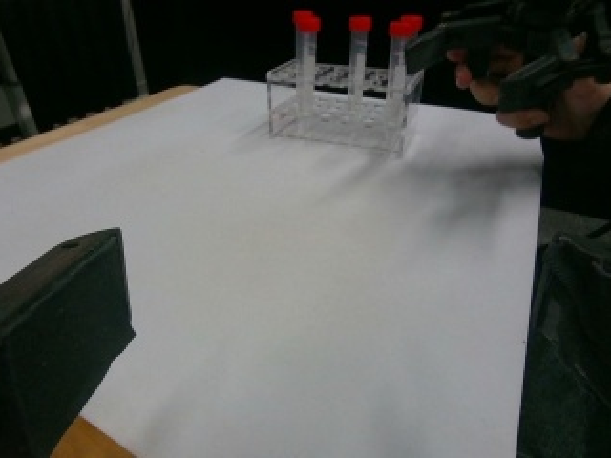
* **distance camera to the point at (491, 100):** 14 inches
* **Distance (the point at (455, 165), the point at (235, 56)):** 43 inches
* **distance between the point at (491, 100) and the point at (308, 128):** 7 inches
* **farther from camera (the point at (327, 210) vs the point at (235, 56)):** The point at (235, 56)
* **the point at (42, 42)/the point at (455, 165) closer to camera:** The point at (455, 165)
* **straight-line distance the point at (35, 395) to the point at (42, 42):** 96 inches
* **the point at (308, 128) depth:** 18 inches
